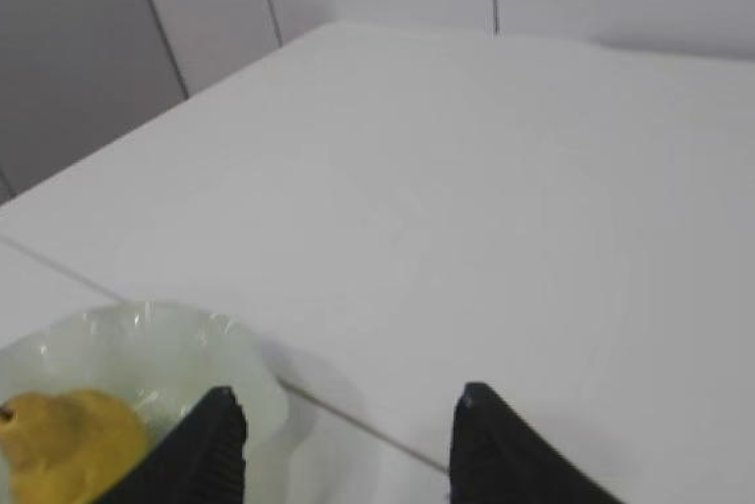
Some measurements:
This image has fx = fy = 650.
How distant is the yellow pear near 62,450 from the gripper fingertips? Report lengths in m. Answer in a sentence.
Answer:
Distance from the claw tips to the yellow pear near 62,450 is estimated at 0.258 meters.
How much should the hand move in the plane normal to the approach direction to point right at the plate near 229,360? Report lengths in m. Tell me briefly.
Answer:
Go 0.064 meters to the left and 0.137 meters down.
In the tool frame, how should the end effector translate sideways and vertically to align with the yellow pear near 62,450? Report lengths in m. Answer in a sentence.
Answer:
The gripper should go 0.137 meters to the left and 0.145 meters down.
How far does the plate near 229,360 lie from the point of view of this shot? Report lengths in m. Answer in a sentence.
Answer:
The z-distance from the camera to the plate near 229,360 is 0.387 meters.
